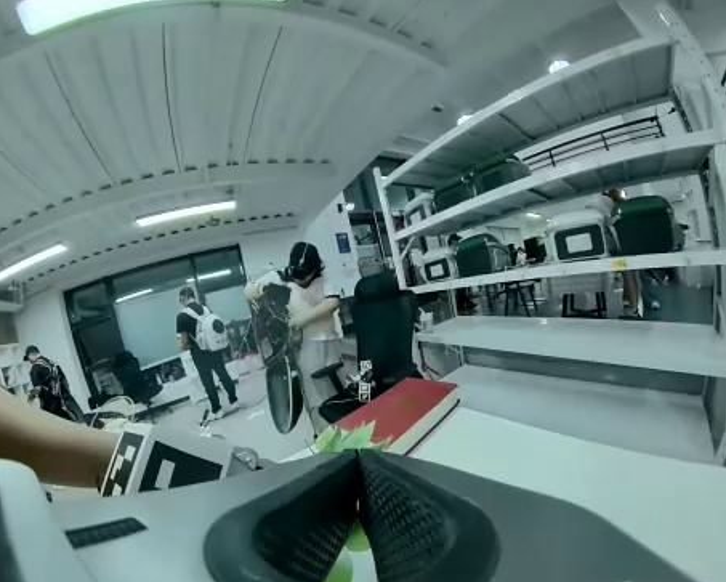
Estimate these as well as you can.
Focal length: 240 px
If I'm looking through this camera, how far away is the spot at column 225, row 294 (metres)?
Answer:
It's about 4.324 m away.
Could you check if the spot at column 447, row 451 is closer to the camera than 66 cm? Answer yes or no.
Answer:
Yes
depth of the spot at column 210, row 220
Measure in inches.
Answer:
The camera is 149.0 in from the spot at column 210, row 220.
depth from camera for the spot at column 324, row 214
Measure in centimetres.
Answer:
Estimated at 530.1 cm.
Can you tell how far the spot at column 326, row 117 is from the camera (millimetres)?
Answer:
Somewhere near 2291 mm.
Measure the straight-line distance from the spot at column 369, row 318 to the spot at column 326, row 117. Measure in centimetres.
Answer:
Looks like 213.9 cm.
